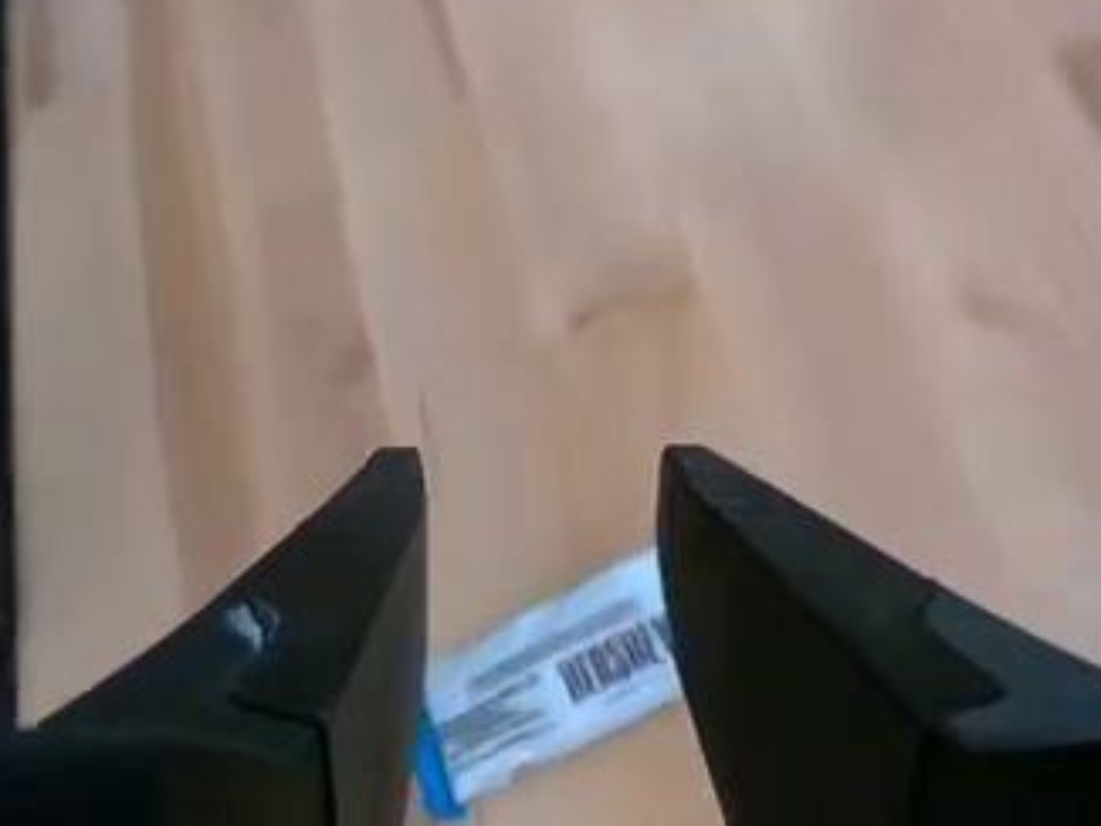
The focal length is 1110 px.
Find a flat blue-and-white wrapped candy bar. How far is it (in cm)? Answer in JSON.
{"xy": [540, 682], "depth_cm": 23.0}
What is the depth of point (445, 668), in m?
0.245
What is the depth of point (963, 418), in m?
0.219
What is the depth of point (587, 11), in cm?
30.3
